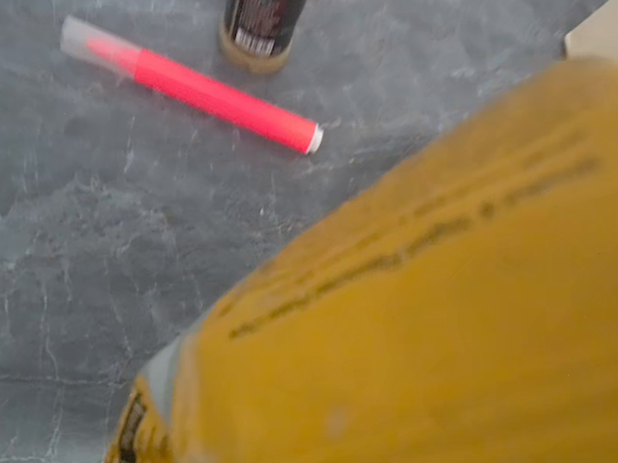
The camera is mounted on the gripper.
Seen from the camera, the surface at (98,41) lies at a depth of 0.248m.
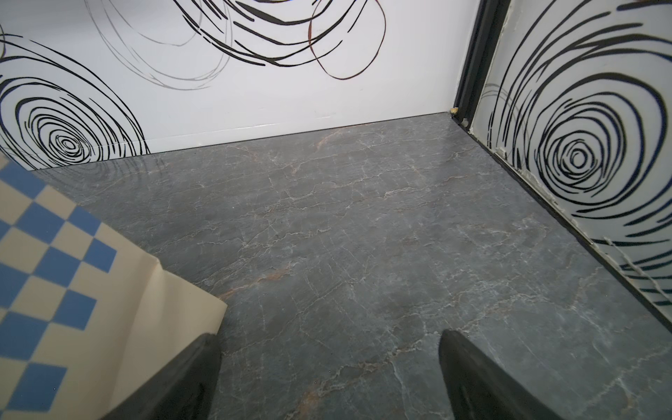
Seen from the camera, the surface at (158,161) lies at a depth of 0.406m.
